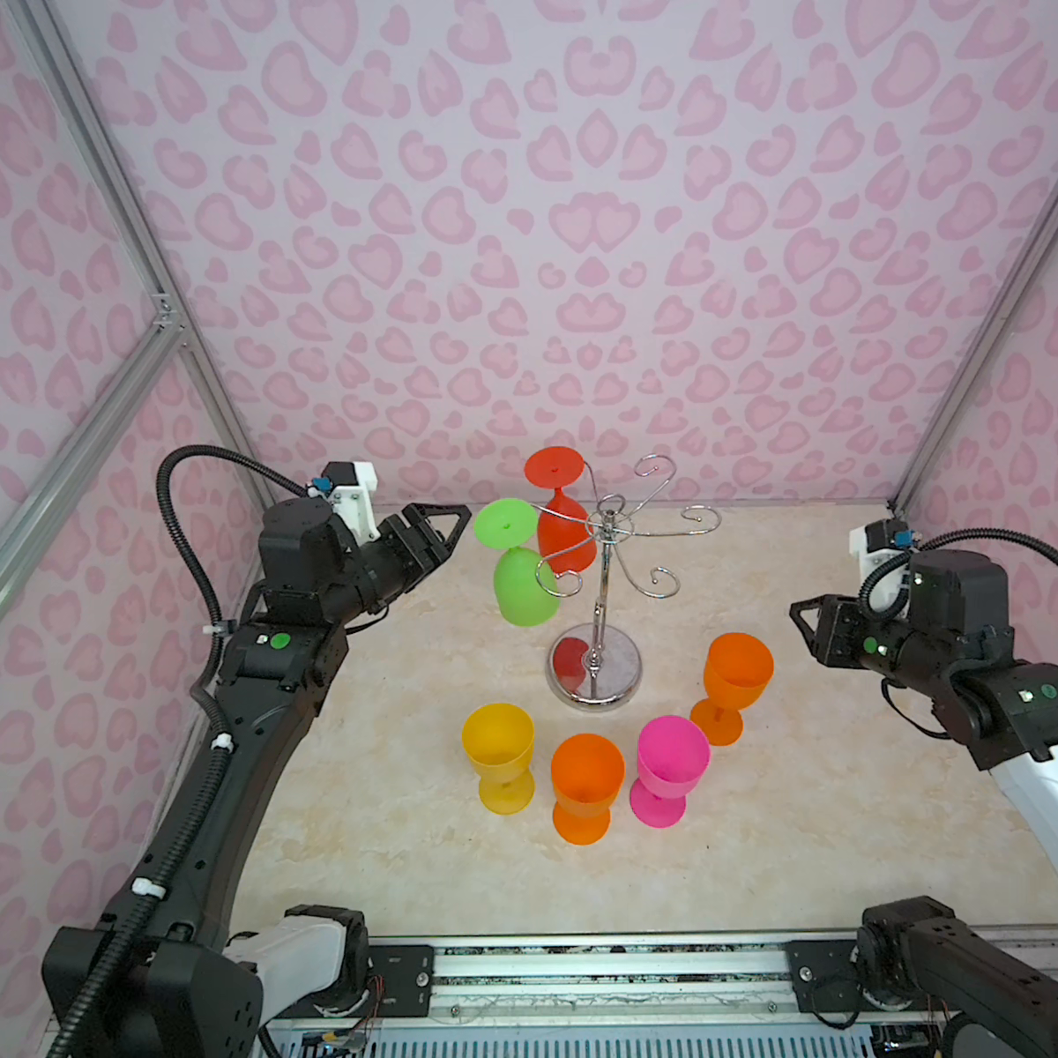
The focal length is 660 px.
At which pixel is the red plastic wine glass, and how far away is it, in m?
(570, 544), 0.742 m
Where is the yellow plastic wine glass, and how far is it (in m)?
(500, 747), 0.832 m
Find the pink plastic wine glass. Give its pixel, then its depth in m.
(672, 754), 0.805 m
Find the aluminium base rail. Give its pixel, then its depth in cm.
(590, 982), 76.2 cm
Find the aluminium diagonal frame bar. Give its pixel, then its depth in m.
(162, 331), 0.906 m
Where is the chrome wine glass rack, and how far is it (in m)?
(585, 661), 1.005 m
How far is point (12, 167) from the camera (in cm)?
69.1
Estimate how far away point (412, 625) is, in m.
1.07
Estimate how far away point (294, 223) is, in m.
0.88
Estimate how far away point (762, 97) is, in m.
0.78
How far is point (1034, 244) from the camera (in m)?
0.88
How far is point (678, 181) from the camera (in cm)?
85.0
